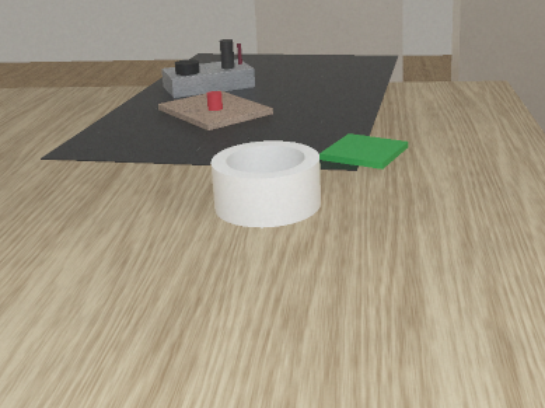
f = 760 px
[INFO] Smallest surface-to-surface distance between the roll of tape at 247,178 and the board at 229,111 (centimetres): 20.1
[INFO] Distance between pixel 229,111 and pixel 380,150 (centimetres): 25.5
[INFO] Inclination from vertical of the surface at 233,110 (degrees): 89
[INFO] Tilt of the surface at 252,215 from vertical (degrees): 0
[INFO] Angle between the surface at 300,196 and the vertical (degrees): 0
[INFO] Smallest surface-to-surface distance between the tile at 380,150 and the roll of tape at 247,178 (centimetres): 7.6
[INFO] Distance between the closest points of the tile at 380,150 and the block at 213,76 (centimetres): 29.4
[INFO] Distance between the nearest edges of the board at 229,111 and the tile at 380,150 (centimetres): 15.2
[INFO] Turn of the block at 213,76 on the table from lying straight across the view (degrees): 20
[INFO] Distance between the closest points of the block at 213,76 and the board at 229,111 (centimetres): 2.1
